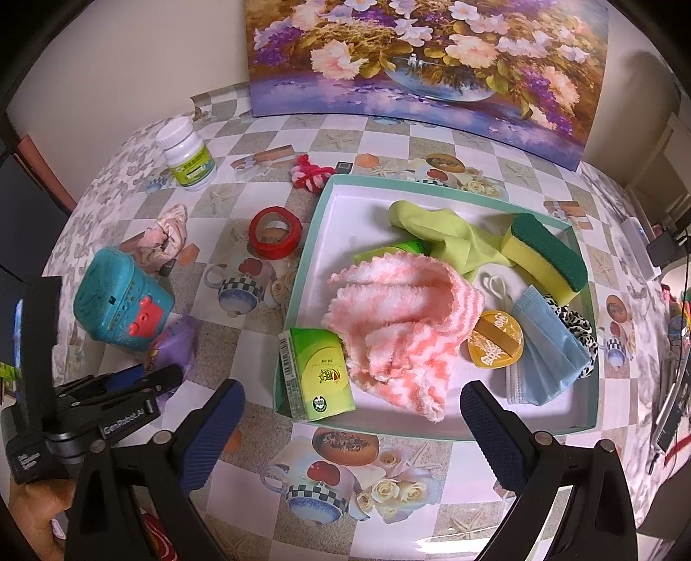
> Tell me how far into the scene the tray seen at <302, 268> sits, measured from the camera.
21.6 cm
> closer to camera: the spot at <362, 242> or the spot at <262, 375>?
the spot at <262, 375>
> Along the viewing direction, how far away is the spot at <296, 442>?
19.2 cm
